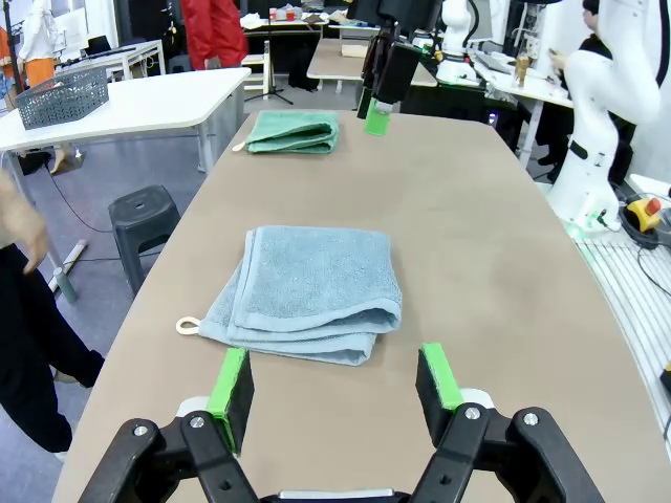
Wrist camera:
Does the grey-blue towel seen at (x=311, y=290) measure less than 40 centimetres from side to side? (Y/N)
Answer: Y
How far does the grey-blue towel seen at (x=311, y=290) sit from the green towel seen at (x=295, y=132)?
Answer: Roughly 39.6 centimetres.
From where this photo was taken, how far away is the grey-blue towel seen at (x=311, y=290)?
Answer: Estimated at 42.5 centimetres.
